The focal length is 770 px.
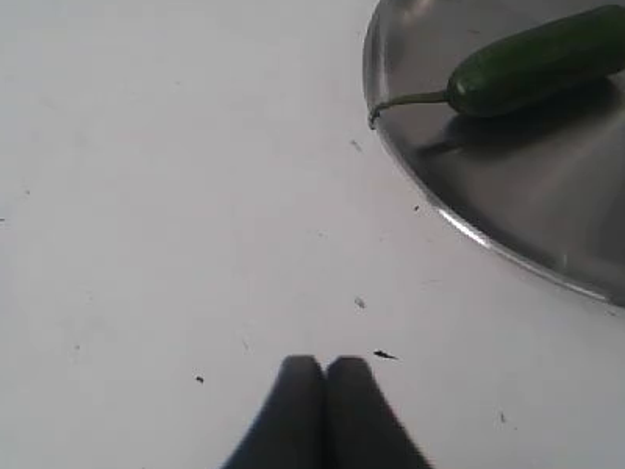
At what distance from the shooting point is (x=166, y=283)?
0.269 m

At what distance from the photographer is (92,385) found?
0.245 meters

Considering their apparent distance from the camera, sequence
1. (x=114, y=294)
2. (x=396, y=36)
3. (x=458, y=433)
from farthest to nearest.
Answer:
(x=396, y=36), (x=114, y=294), (x=458, y=433)

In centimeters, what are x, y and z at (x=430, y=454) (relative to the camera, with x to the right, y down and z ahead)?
(3.3, 6.1, 21.8)

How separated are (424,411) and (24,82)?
24.4cm

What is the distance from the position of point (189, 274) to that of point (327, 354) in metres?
0.060

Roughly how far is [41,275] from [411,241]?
13.2cm

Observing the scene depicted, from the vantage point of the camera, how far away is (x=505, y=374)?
23.2 cm

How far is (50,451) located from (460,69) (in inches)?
7.69

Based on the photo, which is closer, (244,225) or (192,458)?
(192,458)

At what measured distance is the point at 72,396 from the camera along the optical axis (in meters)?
0.243

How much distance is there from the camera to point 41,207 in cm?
30.0

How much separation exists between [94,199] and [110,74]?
8.1 cm

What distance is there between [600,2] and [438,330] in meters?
0.188

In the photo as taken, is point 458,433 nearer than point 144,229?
Yes

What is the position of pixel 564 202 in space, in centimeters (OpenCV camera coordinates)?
(8.9, -1.1, 27.3)

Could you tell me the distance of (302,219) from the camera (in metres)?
0.282

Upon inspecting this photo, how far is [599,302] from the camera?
24.6 centimetres

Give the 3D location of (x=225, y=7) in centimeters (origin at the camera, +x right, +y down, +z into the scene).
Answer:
(-4.3, -11.3, 37.9)

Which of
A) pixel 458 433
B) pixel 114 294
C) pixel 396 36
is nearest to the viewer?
pixel 458 433

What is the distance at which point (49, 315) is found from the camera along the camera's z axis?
0.265 metres

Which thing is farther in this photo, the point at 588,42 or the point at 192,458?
the point at 588,42

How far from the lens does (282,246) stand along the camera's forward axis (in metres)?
0.274
